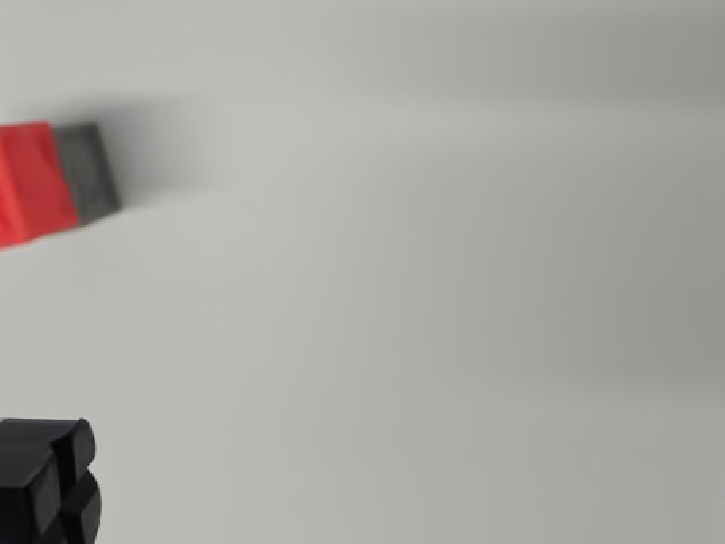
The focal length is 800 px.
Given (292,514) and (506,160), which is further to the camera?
(292,514)

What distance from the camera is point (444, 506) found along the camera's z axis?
50.2 centimetres

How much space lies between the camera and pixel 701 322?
45.8 centimetres

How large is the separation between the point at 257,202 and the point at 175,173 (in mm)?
50

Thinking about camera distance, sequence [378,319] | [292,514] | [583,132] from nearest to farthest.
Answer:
[583,132] → [378,319] → [292,514]

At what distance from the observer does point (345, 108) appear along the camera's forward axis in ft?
1.487

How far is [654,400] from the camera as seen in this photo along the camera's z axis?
1.548ft

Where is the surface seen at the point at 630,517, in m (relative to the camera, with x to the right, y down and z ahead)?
(0.164, 0.151, 0.490)

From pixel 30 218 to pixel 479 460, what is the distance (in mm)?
285

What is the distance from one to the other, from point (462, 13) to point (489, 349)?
194 mm

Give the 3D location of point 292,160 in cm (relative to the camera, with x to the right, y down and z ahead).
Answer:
(-4.0, -6.4, 46.4)

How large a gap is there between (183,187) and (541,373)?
237mm

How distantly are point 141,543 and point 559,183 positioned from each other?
0.342m

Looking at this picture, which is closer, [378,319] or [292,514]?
[378,319]

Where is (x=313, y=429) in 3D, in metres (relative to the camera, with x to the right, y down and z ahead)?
(-0.029, 0.095, 0.499)

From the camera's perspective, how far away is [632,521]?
0.490 meters

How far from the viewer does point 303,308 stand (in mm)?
483

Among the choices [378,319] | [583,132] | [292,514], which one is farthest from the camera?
[292,514]

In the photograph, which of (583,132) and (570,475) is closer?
(583,132)

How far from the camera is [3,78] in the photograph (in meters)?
0.471

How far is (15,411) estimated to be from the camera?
20.38 inches

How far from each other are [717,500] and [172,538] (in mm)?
337

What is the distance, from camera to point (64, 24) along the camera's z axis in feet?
1.509
